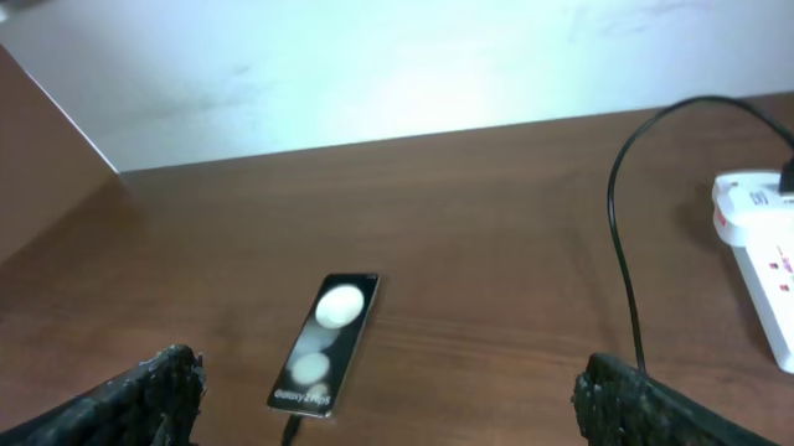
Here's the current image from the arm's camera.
### Next target the phone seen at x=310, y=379: what gripper-frame move gets the fingertips there?
[a] left: 80 mm, up: 223 mm and forward: 212 mm
[b] right: 80 mm, up: 223 mm and forward: 212 mm
[c] right: 80 mm, down: 223 mm and forward: 212 mm
[d] left: 80 mm, down: 223 mm and forward: 212 mm
d

